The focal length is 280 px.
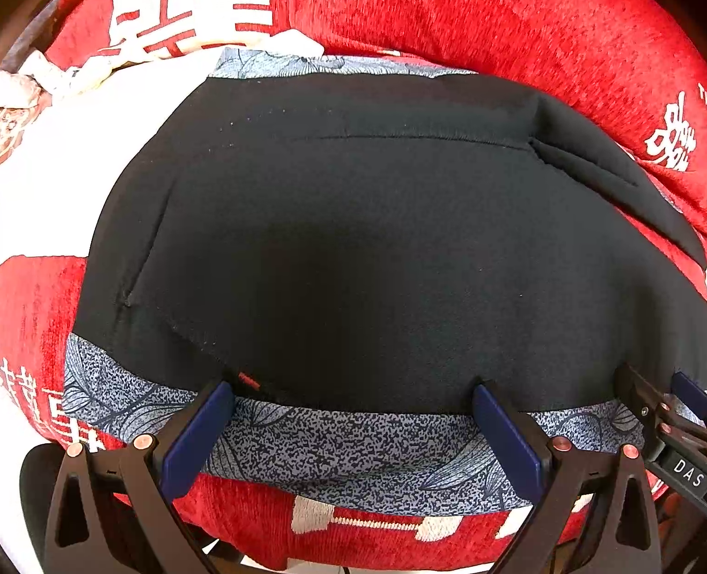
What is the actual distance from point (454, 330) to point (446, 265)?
0.091 feet

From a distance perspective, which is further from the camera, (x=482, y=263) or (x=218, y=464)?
(x=482, y=263)

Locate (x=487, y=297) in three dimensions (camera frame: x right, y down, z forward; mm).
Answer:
(58, 4, 114)

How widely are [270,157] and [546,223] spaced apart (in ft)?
0.508

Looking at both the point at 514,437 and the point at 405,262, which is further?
the point at 405,262

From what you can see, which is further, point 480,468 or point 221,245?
point 221,245

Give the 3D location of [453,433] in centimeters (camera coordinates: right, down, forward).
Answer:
(4.0, 5.8, 9.9)

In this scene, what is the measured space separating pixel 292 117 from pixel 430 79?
0.461 ft

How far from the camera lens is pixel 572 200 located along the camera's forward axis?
0.137m

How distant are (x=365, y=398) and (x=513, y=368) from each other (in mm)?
67

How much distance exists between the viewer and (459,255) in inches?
4.67

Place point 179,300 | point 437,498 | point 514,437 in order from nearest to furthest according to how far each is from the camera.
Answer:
point 514,437, point 437,498, point 179,300

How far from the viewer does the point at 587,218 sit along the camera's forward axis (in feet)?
0.433

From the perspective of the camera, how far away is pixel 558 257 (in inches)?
4.74

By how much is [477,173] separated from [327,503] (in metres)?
0.175

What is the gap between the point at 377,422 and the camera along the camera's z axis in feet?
0.321

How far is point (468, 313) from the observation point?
4.43 inches

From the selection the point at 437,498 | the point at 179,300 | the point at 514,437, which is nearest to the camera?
the point at 514,437

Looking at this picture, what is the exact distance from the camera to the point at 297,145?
0.143 m

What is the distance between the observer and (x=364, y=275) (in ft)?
0.385

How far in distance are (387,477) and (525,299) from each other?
3.89 inches

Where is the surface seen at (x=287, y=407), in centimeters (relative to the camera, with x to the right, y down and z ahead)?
(-2.5, 4.6, 10.0)

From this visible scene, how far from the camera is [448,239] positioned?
0.121 metres
